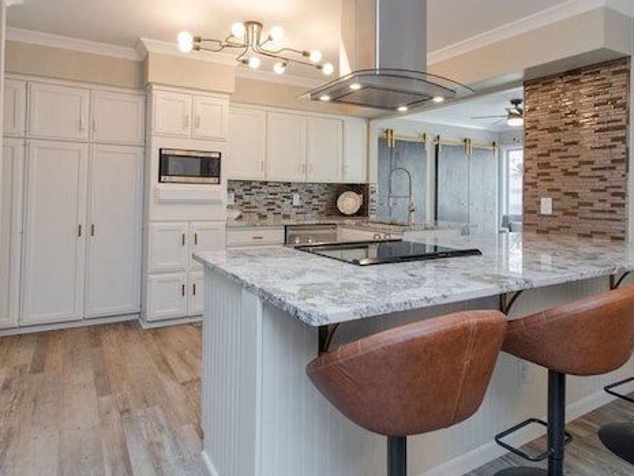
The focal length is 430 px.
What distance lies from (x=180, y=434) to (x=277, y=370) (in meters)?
1.11

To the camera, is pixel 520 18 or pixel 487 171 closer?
pixel 520 18

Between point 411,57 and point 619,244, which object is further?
point 619,244

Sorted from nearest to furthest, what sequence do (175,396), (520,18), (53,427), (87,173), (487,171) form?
(53,427)
(175,396)
(520,18)
(87,173)
(487,171)

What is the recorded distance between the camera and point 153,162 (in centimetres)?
376

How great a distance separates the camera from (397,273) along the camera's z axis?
5.37 feet

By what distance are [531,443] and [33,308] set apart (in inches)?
146

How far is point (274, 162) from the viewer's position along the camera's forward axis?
15.3 feet

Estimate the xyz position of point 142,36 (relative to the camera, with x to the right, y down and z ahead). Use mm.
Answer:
(-1461, -1688, 3497)

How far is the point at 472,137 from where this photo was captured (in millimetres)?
7170

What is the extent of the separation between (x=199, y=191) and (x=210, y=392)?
97.3 inches

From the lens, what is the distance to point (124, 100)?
384 cm

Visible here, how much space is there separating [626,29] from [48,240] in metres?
4.58

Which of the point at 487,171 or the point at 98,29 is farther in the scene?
the point at 487,171

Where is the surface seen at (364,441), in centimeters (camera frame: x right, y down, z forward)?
(17, 74, 163)

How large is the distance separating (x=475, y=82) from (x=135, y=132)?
299 centimetres

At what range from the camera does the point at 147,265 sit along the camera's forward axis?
12.6 feet

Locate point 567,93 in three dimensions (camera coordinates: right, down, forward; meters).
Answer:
(1.85, -1.07, 3.27)

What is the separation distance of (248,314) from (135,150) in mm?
3037

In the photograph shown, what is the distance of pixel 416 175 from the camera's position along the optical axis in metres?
6.38

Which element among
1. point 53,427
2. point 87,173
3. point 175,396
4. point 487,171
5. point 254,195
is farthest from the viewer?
point 487,171

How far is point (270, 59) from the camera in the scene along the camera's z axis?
4.11m

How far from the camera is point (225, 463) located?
171 centimetres
